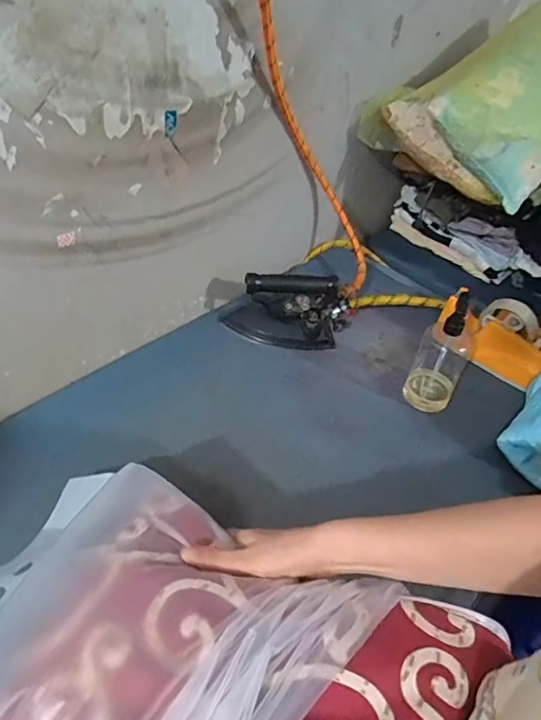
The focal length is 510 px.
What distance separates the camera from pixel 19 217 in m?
0.58

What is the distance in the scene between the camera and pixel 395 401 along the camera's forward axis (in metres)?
0.82

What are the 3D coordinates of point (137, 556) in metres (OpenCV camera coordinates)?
(-0.120, 0.178, 0.462)

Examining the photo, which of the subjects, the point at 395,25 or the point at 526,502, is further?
the point at 395,25

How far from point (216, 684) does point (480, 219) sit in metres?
1.00

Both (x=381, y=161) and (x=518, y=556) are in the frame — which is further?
(x=381, y=161)

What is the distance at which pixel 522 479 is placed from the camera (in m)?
0.72

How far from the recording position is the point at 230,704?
1.169 ft

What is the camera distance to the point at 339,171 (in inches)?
41.56

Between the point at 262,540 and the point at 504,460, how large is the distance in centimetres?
42.8

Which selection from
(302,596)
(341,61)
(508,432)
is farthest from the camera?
(341,61)

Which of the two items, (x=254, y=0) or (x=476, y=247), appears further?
(x=476, y=247)

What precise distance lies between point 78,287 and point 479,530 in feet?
1.85

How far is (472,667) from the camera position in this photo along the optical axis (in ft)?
1.27

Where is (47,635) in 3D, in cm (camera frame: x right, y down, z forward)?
(-18.2, 22.4, 41.7)

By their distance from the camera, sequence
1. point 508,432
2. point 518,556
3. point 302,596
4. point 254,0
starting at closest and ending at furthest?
point 518,556, point 302,596, point 254,0, point 508,432

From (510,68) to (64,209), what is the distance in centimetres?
71.8

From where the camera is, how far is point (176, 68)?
2.043 feet

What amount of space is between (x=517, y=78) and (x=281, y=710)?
3.032ft

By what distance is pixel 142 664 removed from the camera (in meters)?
0.39

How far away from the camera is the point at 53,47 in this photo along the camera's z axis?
50.7 cm

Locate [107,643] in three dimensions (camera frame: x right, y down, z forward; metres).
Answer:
(-0.128, 0.222, 0.401)

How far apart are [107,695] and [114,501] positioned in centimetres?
17.2
